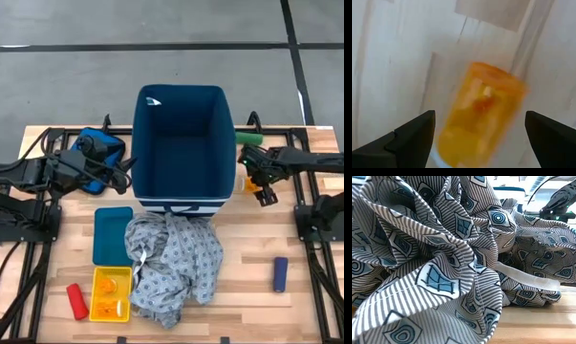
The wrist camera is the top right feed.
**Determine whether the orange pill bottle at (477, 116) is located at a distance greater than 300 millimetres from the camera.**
nope

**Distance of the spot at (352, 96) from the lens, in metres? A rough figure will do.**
0.16 metres

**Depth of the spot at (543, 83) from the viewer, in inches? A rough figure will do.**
5 inches

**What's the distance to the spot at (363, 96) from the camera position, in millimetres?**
158 millimetres

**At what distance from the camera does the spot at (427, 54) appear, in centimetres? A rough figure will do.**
13 centimetres

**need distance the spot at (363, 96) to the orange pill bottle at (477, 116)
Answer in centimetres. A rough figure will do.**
11 centimetres

